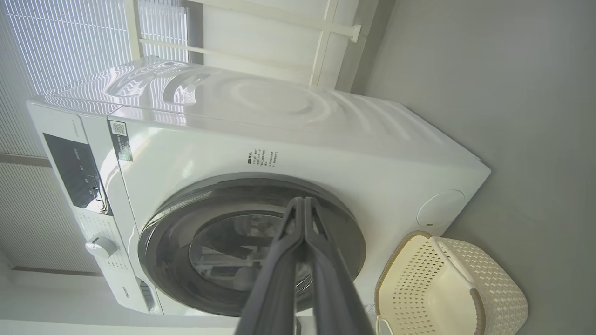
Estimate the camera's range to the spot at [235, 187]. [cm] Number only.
37.6
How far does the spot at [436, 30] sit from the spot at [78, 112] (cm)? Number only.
91.9
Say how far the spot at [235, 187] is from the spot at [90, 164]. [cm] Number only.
24.7
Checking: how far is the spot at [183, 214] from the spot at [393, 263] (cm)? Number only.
47.1
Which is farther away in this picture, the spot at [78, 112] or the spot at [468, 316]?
spot at [468, 316]
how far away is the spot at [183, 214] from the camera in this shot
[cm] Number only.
38.5
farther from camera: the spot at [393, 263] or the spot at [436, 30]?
spot at [436, 30]
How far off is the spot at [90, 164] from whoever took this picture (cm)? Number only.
37.5
